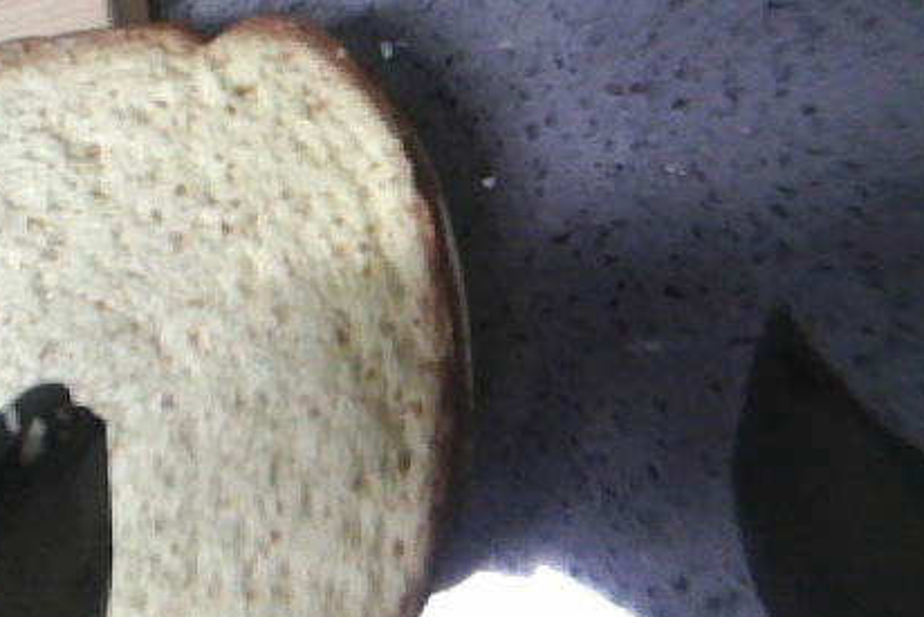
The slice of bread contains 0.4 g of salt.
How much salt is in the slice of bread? 0.4 g
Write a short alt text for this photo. A close-up of a slice of bread beside a speckled countertop, with dark gripper fingers at the lower edges.
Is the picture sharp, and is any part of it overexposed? The picture is rather soft and grainy, and a patch at the bottom edge is blown out to white.
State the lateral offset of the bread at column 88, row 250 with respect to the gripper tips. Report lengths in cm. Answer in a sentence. Compared with the fingertips, the bread at column 88, row 250 sits off to the side by 5.5 centimetres left.
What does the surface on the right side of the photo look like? It is a purplish-grey surface with dark speckles, like a countertop.
